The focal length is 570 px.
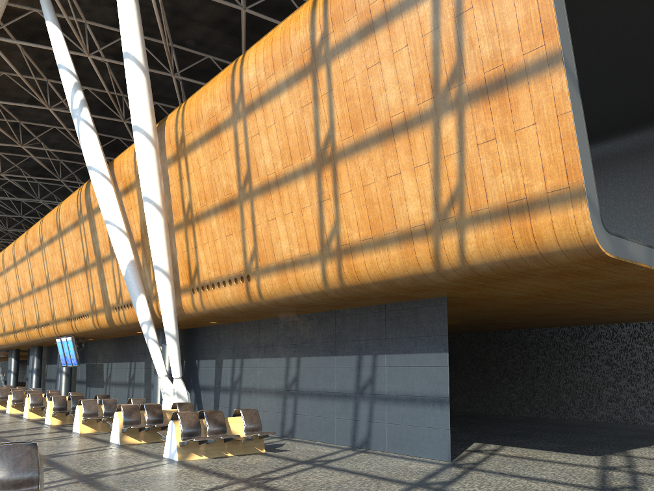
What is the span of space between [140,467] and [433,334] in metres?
5.78

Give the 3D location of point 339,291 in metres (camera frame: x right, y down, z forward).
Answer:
(0.24, 0.85, 10.62)

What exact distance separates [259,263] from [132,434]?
494 cm

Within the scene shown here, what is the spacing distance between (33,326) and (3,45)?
13329 millimetres

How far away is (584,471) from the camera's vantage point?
360 inches

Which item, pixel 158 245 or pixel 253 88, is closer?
pixel 253 88

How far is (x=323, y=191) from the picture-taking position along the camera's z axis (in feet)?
34.2

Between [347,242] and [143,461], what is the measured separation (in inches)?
214

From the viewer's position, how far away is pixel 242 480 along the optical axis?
8.35 meters

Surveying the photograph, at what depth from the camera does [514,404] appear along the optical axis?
2074 centimetres

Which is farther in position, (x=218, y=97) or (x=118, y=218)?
(x=118, y=218)

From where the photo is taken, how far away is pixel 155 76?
32779 millimetres

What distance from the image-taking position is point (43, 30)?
2745 centimetres

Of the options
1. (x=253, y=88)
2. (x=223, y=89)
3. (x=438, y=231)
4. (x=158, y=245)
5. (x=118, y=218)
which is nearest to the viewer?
(x=438, y=231)

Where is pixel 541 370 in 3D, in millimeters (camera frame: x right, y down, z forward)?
(7708, 4459, 20151)

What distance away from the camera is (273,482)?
26.9 feet

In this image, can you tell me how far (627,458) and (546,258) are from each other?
18.3 ft

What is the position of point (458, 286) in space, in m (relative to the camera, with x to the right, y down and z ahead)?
(2.18, 0.68, 9.48)

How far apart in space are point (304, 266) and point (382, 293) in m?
1.67

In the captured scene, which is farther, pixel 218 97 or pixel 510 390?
pixel 510 390

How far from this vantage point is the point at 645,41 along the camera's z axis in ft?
41.1

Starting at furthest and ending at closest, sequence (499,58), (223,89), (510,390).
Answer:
(510,390) > (223,89) > (499,58)

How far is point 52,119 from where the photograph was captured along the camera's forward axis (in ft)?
123
